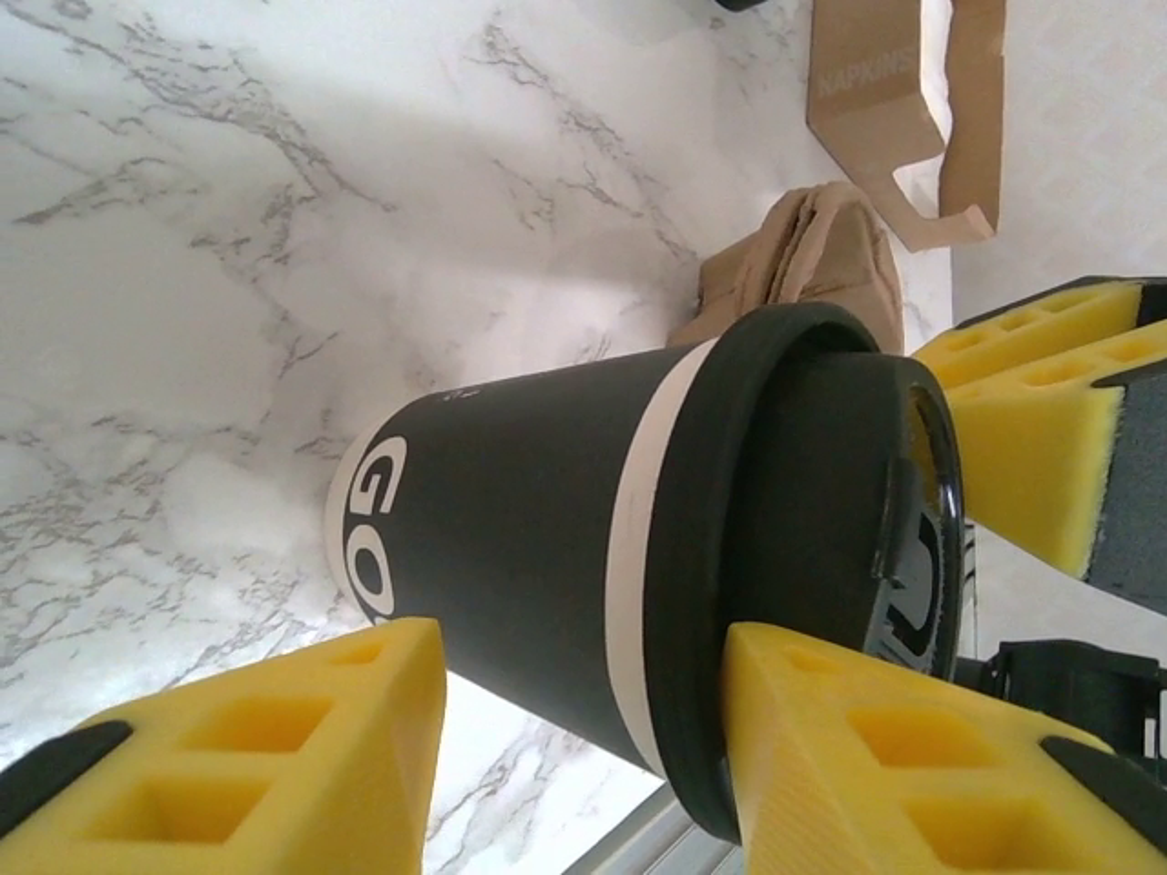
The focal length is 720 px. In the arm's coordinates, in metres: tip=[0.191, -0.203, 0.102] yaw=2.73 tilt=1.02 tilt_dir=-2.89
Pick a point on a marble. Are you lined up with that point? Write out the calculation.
Marble: pixel (289, 219)
Where the gripper would land if lowered straight down: (588, 656)
Offset right in the image ≈ 0.006 m (as if seen from straight overhead; perspective puts the point's pixel left of the landing spot)
Offset up in the image ≈ 0.080 m
Image right, in the arm's axes = (cos(yaw), sin(yaw)) = (cos(2.73), sin(2.73)) = (-0.916, 0.400)
Image up, in the arm's axes = (-sin(yaw), cos(yaw)) = (-0.400, -0.916)
Move = offset right × image right + offset up × image up = 0.006 × (-0.916, 0.400) + 0.080 × (-0.400, -0.916) = (-0.037, -0.071) m
New position = tip + move = (0.191, -0.203) + (-0.037, -0.071) = (0.154, -0.274) m
Distance to move = √((-0.037)² + (-0.071)²) = 0.080 m
Lined up (within 0.02 m)? 0.080 ≥ 0.02, so no
